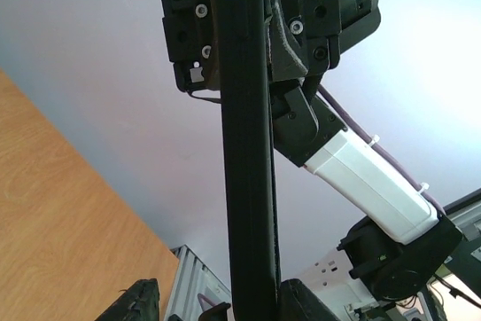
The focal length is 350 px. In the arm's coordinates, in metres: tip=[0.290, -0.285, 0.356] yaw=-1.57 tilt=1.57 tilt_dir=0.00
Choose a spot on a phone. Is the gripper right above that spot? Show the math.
Phone: pixel (249, 160)
Spot straight below the gripper: (217, 298)
Error right in the picture ≈ -0.021 m (as if seen from straight overhead; perspective puts the point's pixel right of the landing spot)
Error up in the picture ≈ 0.014 m
Picture right, in the arm's axes = (cos(yaw), sin(yaw)) = (cos(-1.57), sin(-1.57)) = (0.001, -1.000)
Picture up, in the arm's axes = (-sin(yaw), cos(yaw)) = (1.000, 0.001)
Move = error right × picture right + error up × picture up = -0.021 × (0.001, -1.000) + 0.014 × (1.000, 0.001) = (0.014, 0.021) m
Target = tip + move = (0.290, -0.285) + (0.014, 0.021) = (0.304, -0.264) m
Length of the move = √(0.014² + 0.021²) = 0.025 m
Lined up (within 0.02 m)? 0.025 ≥ 0.02, so no
